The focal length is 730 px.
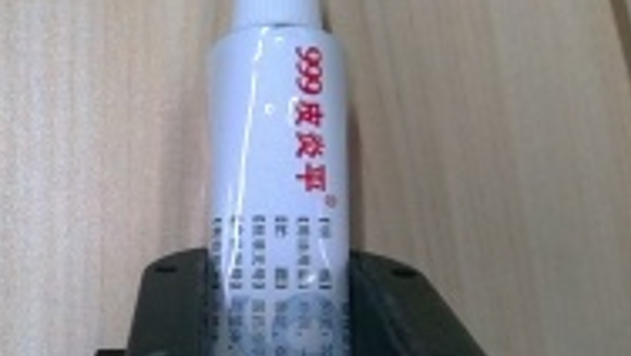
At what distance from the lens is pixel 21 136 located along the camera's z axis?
0.120m

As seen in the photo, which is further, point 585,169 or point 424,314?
point 585,169

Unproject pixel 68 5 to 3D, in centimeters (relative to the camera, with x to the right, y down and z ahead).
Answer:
(-4.4, -3.1, 12.9)

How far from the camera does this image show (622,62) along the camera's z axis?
0.147m

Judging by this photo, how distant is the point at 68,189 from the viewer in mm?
119

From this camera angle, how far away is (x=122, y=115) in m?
0.125

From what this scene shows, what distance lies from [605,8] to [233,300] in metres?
0.103

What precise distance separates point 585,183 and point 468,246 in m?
0.025

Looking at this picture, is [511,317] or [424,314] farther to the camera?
[511,317]

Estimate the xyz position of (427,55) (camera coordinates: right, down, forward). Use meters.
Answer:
(0.020, -0.022, 0.139)

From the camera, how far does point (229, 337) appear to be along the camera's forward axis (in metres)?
0.080

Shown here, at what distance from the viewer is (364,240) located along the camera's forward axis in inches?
4.99

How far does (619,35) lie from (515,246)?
4.6 cm

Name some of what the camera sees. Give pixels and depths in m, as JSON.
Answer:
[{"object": "tube", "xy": [283, 293], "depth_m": 0.081}]

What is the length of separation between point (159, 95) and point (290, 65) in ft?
0.146

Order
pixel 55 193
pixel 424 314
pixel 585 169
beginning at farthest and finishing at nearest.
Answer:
1. pixel 585 169
2. pixel 55 193
3. pixel 424 314

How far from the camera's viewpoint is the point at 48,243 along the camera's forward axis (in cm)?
11.6

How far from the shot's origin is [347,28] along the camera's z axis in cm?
13.7
